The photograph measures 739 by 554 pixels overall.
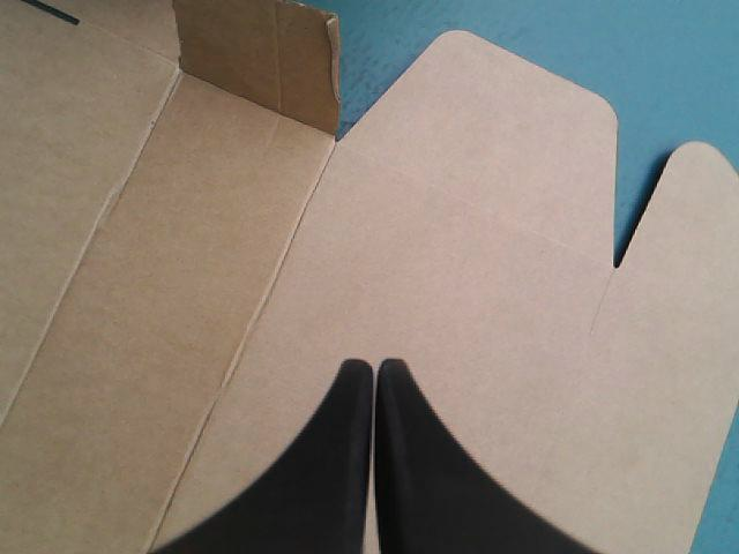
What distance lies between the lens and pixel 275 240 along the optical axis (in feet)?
1.066

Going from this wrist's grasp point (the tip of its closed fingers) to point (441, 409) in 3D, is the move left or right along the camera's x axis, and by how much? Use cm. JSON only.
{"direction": "right", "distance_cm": 4.1}

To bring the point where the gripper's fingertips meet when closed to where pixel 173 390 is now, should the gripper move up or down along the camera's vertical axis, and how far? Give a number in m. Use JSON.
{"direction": "down", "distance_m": 0.044}

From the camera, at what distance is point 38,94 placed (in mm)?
317

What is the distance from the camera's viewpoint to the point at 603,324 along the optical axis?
1.118ft

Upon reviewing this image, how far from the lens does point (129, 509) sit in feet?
0.996

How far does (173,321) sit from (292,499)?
0.865 ft

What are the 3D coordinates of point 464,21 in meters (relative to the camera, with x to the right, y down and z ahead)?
(0.059, -0.140, 0.350)

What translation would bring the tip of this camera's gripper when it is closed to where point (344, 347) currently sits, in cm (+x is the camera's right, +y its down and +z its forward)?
(-1.4, 2.4, 20.2)

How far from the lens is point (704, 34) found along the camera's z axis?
0.367m

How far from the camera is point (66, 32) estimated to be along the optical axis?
322 millimetres

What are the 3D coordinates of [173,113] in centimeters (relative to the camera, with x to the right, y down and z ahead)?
(-11.0, -7.7, 32.5)

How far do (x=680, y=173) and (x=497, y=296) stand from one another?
14.0 cm

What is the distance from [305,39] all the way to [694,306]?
10.78 inches

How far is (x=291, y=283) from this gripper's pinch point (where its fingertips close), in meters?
0.207

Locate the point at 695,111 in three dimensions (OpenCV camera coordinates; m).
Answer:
(0.205, -0.087, 0.361)

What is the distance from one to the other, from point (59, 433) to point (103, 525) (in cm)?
5.3

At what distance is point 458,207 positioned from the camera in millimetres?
339

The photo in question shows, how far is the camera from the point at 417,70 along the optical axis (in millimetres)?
344

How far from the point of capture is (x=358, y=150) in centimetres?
33.5

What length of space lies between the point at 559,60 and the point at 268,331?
9.48 inches

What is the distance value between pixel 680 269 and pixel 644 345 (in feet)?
0.171
